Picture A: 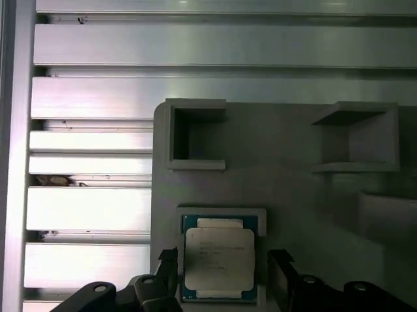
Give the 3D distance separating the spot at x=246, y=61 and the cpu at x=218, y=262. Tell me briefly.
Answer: ~14 centimeters
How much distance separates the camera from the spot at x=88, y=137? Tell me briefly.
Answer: About 18 centimeters from the camera.
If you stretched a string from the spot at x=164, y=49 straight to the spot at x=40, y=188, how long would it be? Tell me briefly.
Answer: About 13 centimeters apart.
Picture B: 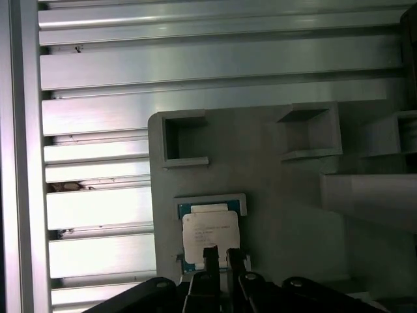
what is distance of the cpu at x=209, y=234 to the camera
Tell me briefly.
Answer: About 20 centimeters from the camera.
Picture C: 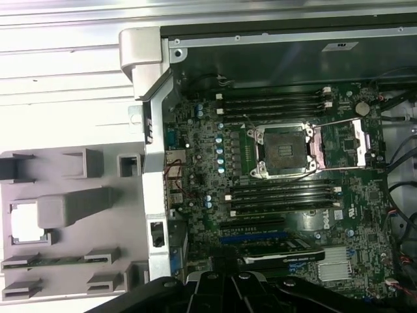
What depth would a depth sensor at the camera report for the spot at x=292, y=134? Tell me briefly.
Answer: Somewhere near 36 centimeters.
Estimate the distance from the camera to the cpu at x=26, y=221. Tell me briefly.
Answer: Roughly 35 centimeters from the viewpoint.
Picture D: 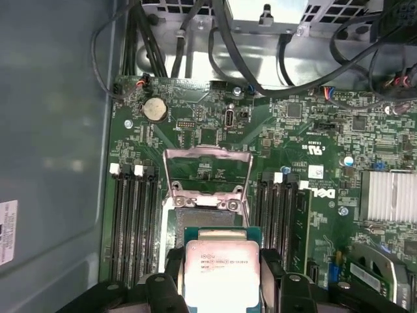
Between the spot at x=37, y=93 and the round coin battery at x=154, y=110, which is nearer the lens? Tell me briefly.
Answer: Going with the spot at x=37, y=93.
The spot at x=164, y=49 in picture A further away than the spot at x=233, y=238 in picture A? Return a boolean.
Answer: True
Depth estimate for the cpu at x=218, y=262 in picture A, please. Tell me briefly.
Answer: 16 centimeters.
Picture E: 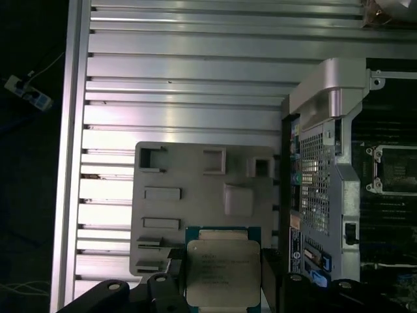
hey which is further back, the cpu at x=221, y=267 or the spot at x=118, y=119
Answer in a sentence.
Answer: That would be the spot at x=118, y=119.
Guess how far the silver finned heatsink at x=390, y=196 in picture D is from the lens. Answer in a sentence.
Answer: The camera is 22 centimeters from the silver finned heatsink at x=390, y=196 in picture D.
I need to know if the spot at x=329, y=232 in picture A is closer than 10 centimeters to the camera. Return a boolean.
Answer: False
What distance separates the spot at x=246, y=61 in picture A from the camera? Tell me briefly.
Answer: About 18 centimeters.
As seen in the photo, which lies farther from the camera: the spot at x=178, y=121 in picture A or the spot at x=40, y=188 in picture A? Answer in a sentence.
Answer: The spot at x=40, y=188 in picture A is farther.
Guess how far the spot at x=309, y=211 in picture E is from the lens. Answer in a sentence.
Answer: The camera is 32 centimeters from the spot at x=309, y=211 in picture E.
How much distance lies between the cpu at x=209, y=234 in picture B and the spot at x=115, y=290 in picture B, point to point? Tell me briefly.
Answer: Roughly 9 centimeters in a straight line.
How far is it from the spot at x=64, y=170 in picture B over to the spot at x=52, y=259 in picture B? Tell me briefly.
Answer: 7 centimeters or so.
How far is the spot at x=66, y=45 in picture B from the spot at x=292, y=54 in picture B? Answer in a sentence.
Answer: I get 20 centimeters.
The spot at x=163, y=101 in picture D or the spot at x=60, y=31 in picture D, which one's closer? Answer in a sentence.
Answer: The spot at x=60, y=31 in picture D sits closer.
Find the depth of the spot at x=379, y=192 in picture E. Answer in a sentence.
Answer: It's roughly 39 centimeters from the lens.
